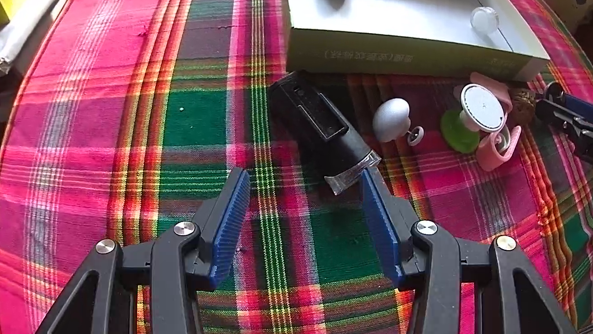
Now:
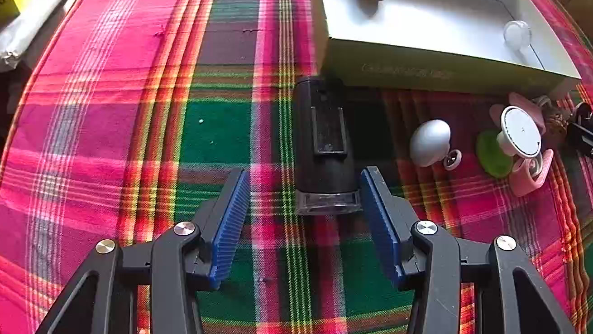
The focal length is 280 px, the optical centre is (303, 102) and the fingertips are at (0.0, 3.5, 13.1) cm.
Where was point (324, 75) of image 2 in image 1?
[293, 65]
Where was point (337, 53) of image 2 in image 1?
[302, 42]
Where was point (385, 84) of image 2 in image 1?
[352, 70]
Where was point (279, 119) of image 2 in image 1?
[252, 104]
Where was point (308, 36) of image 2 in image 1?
[278, 29]
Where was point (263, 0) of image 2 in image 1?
out of view
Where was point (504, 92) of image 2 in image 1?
[468, 73]
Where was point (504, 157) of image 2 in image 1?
[469, 133]
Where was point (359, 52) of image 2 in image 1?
[324, 41]
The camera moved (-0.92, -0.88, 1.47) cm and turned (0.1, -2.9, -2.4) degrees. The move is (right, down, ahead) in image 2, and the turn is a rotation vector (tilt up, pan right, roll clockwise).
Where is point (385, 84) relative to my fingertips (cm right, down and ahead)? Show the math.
In image 1: (352, 70)
Lens distortion: too large to triangulate
Depth by eye ≈ 15.8 cm
Right of the camera ≈ 4.8 cm
Down from the camera ≈ -1.0 cm
From the fingertips = (right, down, depth) − fingertips = (4.8, -1.0, 15.8) − (0.0, 3.5, 13.1) = (4.8, -4.5, 2.7) cm
Between the fingers? no
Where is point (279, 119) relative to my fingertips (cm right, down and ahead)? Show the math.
In image 1: (252, 104)
Lens distortion: small
With the camera's turn undone = (252, 104) rotated by (-0.1, 2.9, 2.4) degrees = (266, 103)
Disparity in y = 103 − 119 = -16 px
Pixels from centre = 103 − 102 = 1 px
Depth = (focal length × move down − pixels from centre × move ahead) ÷ disparity = (280 × (-0.88) − 1 × 1.47) ÷ (-16) = (-246.4 − 1.47) ÷ (-16) = -247.87 ÷ (-16) = 15.5 cm
Right of the camera = (x − centre x) × depth ÷ focal length = (279 − 303) × 15.5 ÷ 280 = -1.3 cm
Down from the camera = (y − centre y) × depth ÷ focal length = (119 − 102) × 15.5 ÷ 280 = 0.9 cm
From the fingertips = (right, down, depth) − fingertips = (-1.3, 0.9, 15.5) − (0.0, 3.5, 13.1) = (-1.3, -2.6, 2.4) cm
Between the fingers? no
